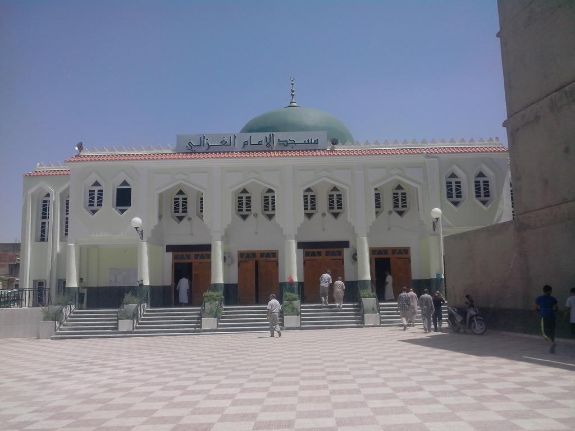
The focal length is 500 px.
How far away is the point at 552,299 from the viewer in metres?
10.1

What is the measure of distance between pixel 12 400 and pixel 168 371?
2.84m

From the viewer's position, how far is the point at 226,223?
20.3 m

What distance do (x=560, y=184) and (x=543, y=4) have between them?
14.5 ft

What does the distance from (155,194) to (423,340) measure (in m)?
12.4

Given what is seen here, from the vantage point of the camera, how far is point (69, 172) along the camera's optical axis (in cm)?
2180

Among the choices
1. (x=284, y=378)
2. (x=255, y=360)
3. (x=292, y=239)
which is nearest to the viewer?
(x=284, y=378)

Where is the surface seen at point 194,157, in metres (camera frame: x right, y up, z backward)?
(-3.89, 2.41, -20.78)

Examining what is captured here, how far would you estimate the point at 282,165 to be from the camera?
2061 cm

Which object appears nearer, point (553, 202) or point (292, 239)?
point (553, 202)

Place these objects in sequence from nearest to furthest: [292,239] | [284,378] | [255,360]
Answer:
[284,378] → [255,360] → [292,239]

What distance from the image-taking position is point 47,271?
22.0m

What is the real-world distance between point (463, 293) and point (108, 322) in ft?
42.0

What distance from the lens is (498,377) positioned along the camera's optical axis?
7648mm

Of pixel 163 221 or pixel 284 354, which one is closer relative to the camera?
pixel 284 354

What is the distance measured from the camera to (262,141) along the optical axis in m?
22.4

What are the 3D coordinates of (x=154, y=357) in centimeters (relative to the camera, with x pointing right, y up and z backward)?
(-324, -345, -1211)

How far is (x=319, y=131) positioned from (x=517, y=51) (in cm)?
1254

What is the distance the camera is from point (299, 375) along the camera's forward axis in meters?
8.70

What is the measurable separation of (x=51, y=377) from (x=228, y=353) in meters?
4.09

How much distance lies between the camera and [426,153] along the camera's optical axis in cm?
2045

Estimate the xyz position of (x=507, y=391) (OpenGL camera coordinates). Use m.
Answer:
(2.98, -2.38, -6.72)

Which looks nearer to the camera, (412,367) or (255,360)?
(412,367)
